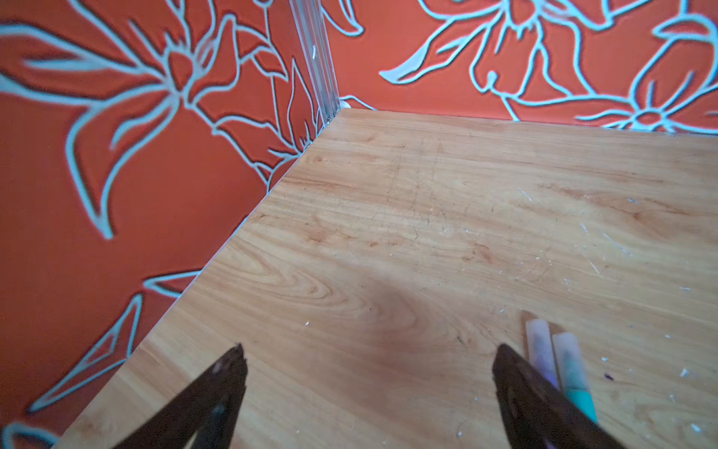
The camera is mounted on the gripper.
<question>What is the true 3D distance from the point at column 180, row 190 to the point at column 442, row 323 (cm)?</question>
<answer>32.7 centimeters.</answer>
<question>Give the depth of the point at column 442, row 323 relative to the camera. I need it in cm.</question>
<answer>21.9 centimeters.</answer>
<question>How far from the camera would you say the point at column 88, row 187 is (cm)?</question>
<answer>23.1 centimeters.</answer>
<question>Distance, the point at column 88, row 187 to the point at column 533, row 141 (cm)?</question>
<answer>51.2 centimeters.</answer>
